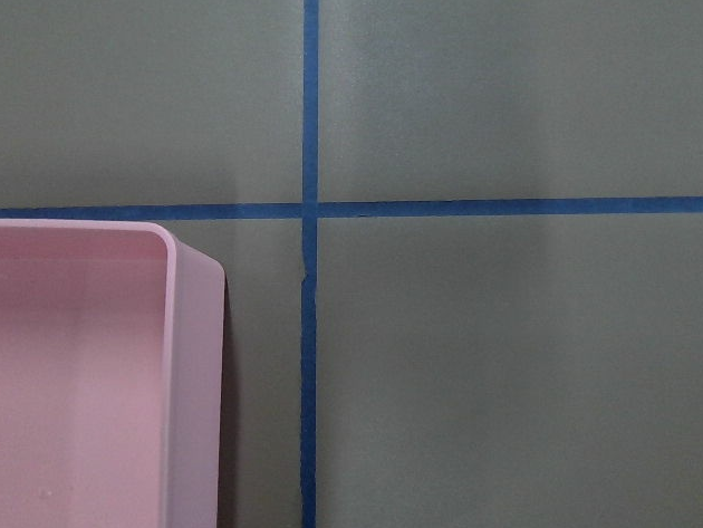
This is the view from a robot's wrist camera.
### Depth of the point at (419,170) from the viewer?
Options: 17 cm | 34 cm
34 cm

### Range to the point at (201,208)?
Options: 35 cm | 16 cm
35 cm

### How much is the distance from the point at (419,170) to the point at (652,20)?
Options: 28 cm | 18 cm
18 cm

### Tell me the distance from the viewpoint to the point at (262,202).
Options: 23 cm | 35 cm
35 cm

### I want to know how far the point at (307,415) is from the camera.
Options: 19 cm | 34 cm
34 cm

